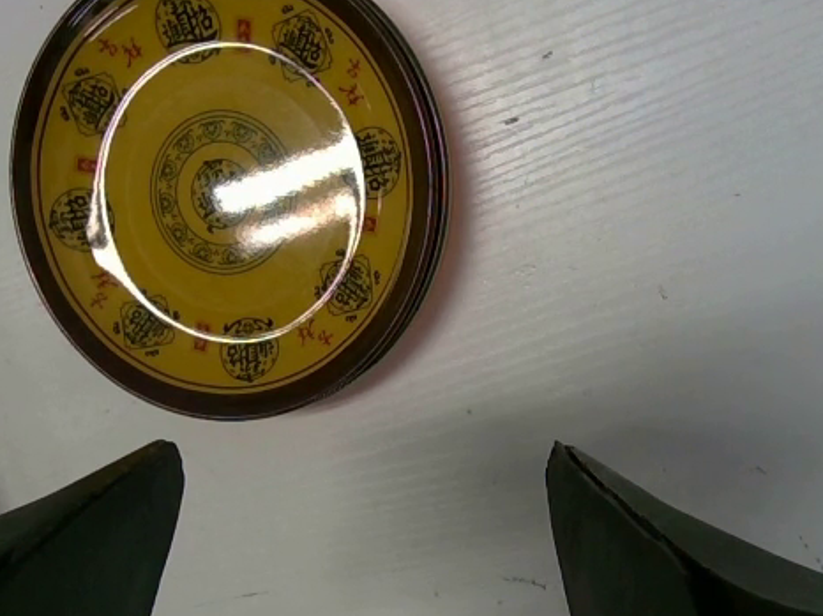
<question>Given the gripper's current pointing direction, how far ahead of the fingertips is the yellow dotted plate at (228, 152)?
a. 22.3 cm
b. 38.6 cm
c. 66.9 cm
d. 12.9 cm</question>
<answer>d</answer>
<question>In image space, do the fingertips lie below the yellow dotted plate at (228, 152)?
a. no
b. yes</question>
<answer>b</answer>
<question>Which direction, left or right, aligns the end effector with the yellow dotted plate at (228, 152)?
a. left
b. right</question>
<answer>a</answer>
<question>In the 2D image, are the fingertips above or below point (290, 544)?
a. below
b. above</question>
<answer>b</answer>
